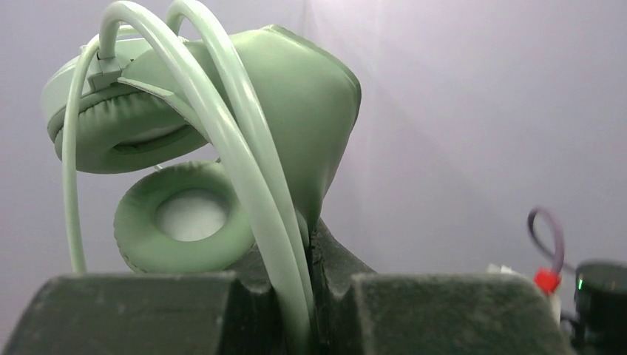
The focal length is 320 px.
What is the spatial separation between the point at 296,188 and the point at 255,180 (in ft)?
0.090

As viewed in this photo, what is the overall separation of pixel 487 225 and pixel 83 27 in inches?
36.68

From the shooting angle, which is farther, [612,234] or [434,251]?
[434,251]

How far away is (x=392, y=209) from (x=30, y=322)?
2.633ft

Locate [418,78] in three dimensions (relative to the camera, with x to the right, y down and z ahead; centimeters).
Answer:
(24.0, -22.2, 68.8)

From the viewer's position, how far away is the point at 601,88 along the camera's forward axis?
51.5cm

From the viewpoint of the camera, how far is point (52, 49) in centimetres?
63.5

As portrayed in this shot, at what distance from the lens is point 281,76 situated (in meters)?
0.099

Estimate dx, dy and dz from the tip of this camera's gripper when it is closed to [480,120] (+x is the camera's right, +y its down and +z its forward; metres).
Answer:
(0.345, -0.136, 0.478)

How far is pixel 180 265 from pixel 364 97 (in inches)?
26.95

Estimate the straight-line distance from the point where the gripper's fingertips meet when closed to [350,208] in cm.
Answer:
73.9

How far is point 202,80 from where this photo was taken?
0.075m

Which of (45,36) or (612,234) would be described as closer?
(612,234)

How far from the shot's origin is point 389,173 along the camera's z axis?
782 millimetres

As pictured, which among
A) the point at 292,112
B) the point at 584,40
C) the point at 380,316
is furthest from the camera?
the point at 584,40

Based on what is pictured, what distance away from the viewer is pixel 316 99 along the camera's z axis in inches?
4.01

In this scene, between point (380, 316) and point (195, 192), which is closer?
point (380, 316)

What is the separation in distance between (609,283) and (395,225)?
0.503 metres

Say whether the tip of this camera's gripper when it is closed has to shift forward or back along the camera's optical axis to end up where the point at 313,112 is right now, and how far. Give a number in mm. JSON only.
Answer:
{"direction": "back", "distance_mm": 48}

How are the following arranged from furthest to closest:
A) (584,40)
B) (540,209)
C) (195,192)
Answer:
(540,209), (584,40), (195,192)

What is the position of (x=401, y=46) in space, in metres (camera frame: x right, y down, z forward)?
(0.207, -0.294, 0.698)

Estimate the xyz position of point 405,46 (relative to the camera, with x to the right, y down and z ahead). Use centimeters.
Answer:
(21.4, -29.2, 69.3)

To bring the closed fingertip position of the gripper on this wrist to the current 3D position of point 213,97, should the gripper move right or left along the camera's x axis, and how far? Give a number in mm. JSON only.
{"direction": "left", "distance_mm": 19}

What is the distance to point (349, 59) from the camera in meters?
0.793

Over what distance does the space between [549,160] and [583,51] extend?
185 millimetres

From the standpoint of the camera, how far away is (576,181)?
555 mm

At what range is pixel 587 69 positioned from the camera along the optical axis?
0.521m
